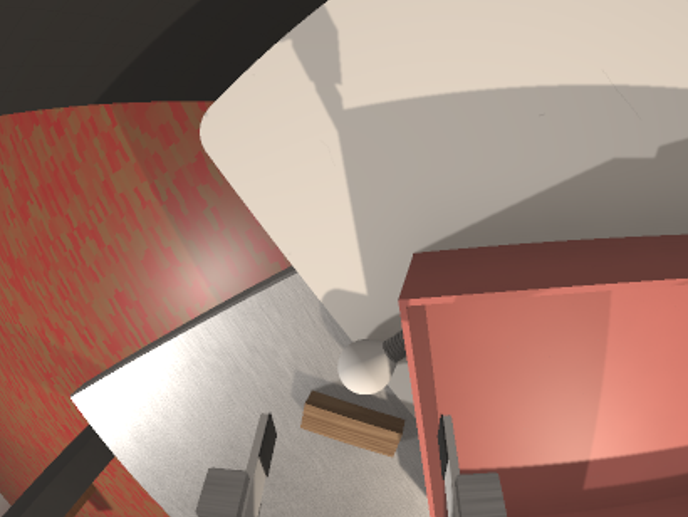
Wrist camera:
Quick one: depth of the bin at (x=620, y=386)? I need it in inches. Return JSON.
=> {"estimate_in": 8.1}
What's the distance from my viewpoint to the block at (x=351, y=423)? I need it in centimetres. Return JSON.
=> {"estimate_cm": 24.7}
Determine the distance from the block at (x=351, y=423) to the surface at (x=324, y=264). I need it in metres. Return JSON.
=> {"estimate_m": 0.102}
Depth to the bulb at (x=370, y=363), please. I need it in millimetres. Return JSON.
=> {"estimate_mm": 214}
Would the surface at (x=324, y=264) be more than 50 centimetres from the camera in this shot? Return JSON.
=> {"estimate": false}
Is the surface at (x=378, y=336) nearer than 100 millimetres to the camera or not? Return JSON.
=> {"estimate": false}
